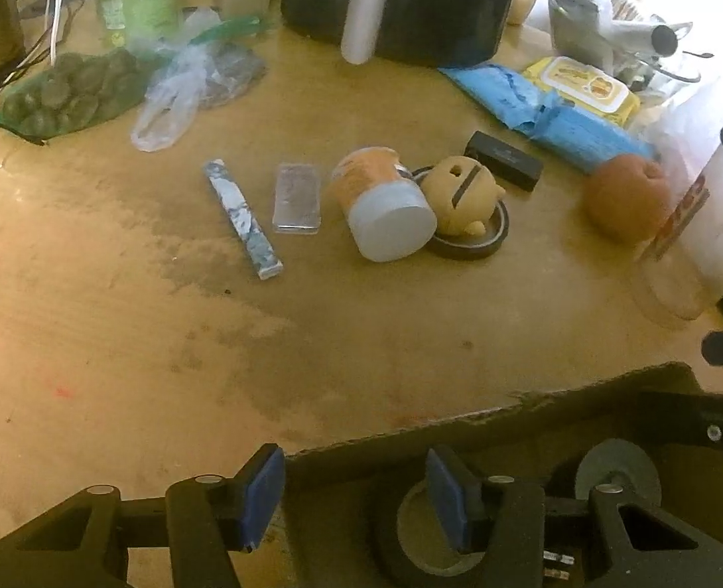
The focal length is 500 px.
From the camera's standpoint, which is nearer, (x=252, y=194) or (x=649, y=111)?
(x=252, y=194)

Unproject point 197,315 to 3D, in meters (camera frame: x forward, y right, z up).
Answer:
(0.301, -0.103, -0.012)

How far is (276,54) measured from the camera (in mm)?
494

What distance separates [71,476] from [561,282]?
14.30 inches

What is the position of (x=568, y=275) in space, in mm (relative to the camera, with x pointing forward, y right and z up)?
(368, 164, 18)

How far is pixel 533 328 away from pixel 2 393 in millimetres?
361

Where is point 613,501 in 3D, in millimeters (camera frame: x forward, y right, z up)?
(83, 51, -40)

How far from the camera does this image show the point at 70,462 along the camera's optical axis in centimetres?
23.5

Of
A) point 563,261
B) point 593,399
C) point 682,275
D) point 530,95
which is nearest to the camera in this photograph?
point 593,399

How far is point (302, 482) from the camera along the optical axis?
0.217 m

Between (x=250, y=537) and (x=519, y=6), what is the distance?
2.488 feet

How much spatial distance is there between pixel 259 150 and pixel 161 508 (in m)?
0.351

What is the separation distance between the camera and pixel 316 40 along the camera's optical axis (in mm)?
521

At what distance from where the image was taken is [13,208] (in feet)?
1.087

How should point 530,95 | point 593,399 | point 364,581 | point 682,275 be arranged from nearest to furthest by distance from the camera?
point 364,581
point 593,399
point 682,275
point 530,95

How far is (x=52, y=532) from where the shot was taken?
2.79 inches

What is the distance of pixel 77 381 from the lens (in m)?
0.263

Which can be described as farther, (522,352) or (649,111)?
(649,111)

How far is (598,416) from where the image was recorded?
0.930ft

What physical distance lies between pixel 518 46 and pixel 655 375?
531 millimetres

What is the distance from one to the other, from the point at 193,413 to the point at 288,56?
1.317ft

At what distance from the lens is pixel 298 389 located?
28.3cm

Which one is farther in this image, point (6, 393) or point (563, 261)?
point (563, 261)
